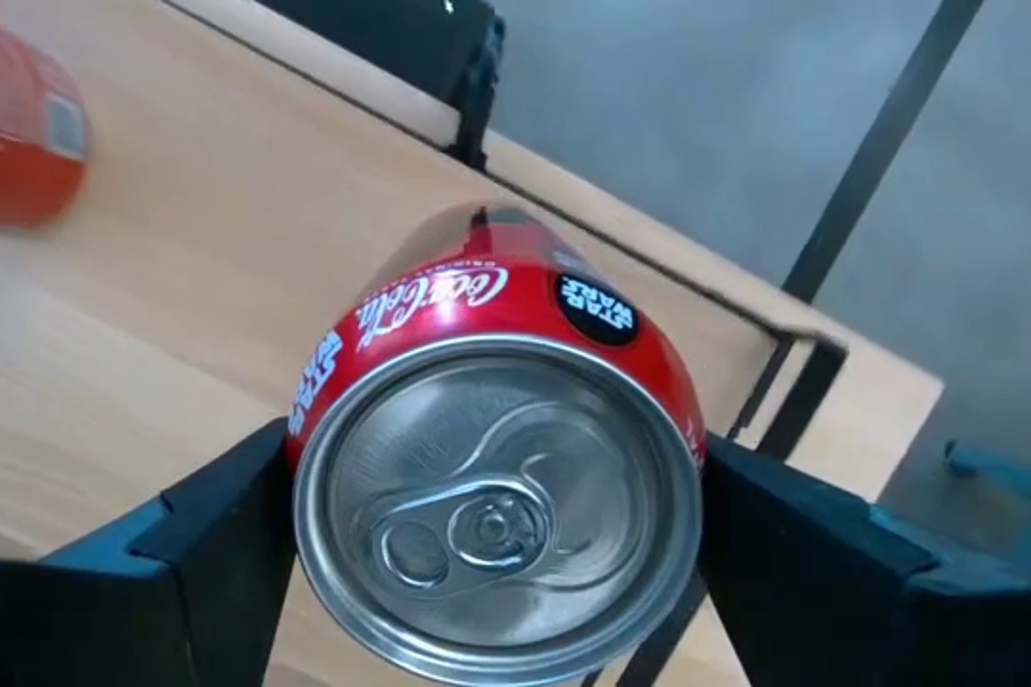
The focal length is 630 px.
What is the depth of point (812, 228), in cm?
114.3
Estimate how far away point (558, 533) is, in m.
0.09
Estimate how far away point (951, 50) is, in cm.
111.4
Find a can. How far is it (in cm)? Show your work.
Location: (495, 441)
Endpoints: (331, 330), (665, 615)
Apparent span = √((665 − 331)² + (615 − 330)²) = 439 px
Real span ≈ 6.2 cm
Distance = focal length × real span ÷ apparent span = 630 × 6.2 ÷ 439 = 8.9 cm
